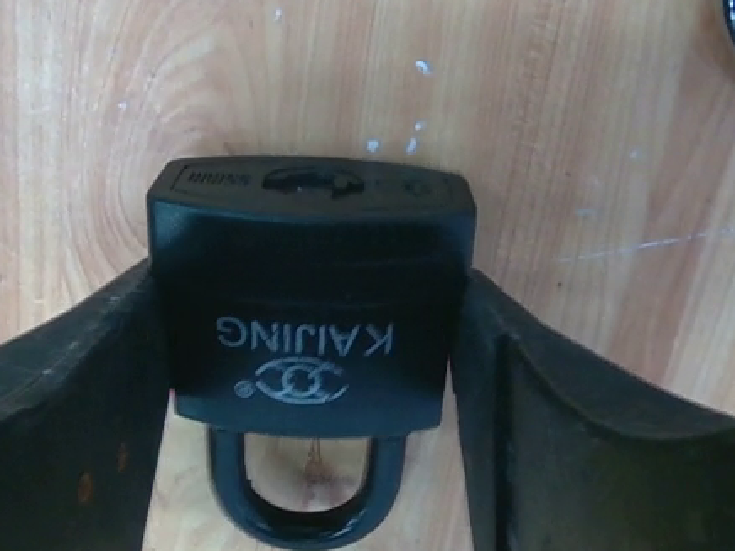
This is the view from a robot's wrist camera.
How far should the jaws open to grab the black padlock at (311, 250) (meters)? 0.050 meters
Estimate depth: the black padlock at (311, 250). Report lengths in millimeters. 122 millimeters
